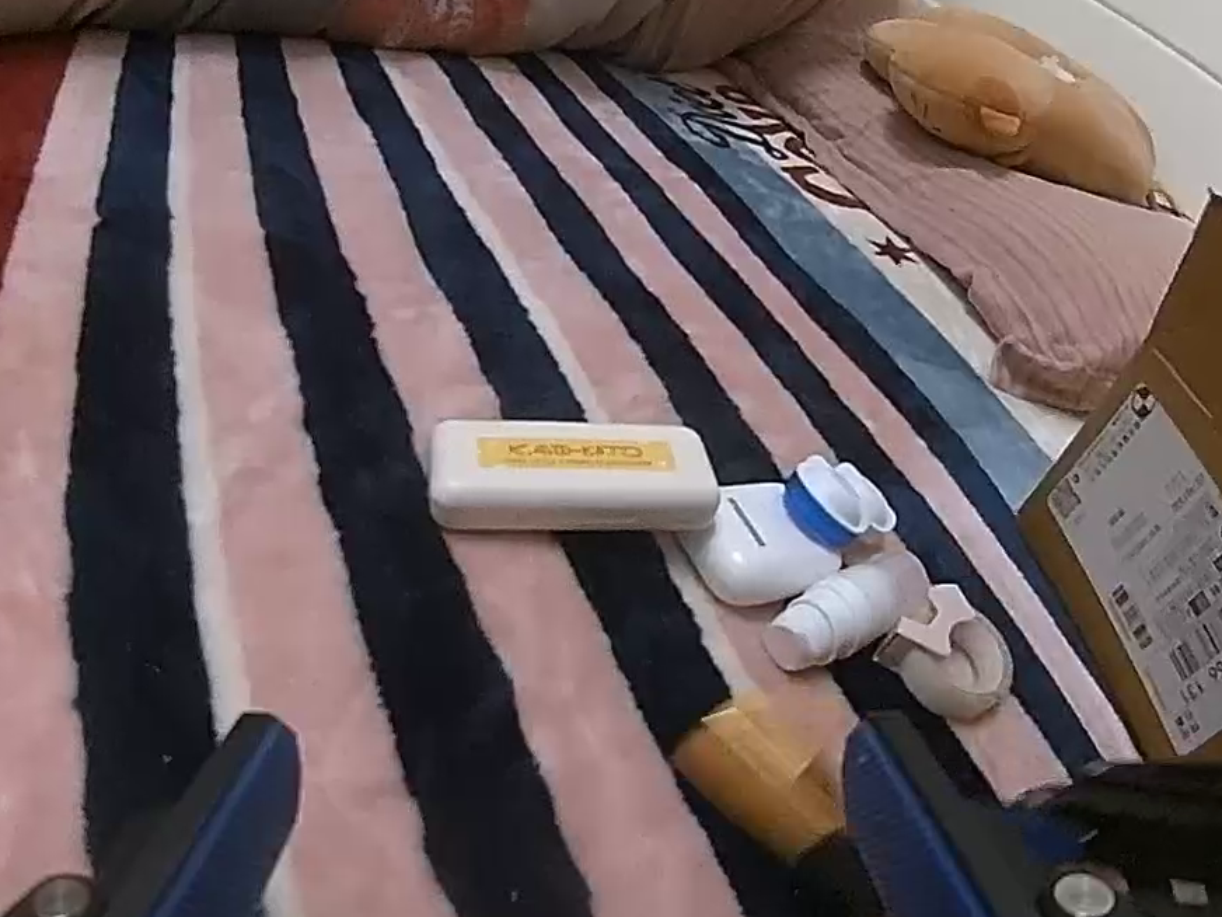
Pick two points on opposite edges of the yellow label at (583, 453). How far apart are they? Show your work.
Actual size ≈ 5.8 cm
Endpoints: (479, 452), (671, 455)
Size in the image = √((671 − 479)² + (455 − 452)²) = 192 px
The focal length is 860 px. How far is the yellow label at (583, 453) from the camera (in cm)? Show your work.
Depth = focal length × actual size ÷ size in the image = 860 × 5.8 ÷ 192 = 26.0 cm
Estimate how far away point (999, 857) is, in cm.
8.0
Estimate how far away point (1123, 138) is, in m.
0.571
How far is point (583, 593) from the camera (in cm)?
24.2
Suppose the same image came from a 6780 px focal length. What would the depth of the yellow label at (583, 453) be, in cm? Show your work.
Depth = focal length × actual size ÷ size in the image = 6780 × 5.8 ÷ 192 = 204.8 cm
